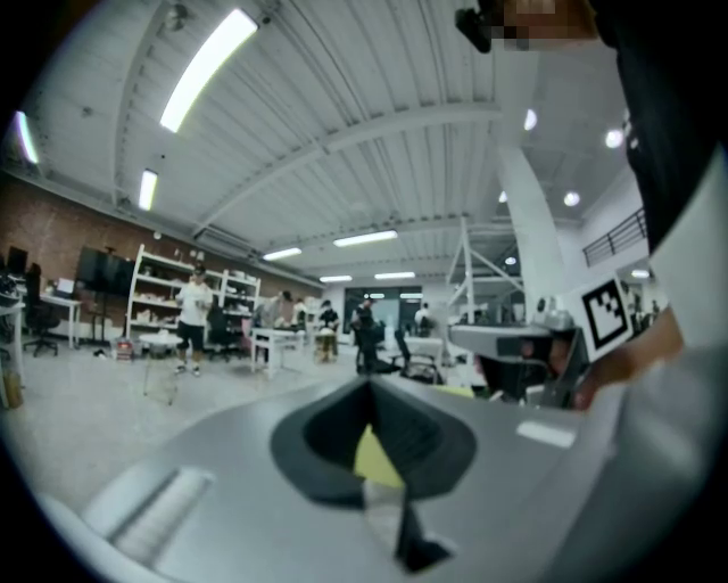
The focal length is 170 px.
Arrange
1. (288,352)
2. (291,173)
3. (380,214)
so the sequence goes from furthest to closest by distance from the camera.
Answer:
(288,352) > (380,214) > (291,173)

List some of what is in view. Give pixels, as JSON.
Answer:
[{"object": "yellow cloth", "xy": [374, 458]}]

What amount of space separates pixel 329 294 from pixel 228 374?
430.0cm

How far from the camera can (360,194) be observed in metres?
2.410

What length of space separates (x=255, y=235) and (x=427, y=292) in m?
5.411

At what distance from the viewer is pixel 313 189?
2.292m

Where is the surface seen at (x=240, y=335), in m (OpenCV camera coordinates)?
(-3.098, 1.053, 3.580)

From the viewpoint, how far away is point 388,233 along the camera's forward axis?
283.6 centimetres

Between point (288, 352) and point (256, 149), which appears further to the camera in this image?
point (288, 352)

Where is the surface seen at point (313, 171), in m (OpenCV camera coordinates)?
(-0.712, -1.610, 1.943)

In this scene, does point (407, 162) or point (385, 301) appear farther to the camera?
point (385, 301)

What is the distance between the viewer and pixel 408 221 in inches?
119.80

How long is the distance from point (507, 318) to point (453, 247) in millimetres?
3728

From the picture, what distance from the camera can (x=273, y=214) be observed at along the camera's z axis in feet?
9.478

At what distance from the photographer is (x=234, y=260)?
404.1 centimetres

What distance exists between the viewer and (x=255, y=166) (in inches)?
68.12

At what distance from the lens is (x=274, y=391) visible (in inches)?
81.60

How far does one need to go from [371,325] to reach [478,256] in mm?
1439
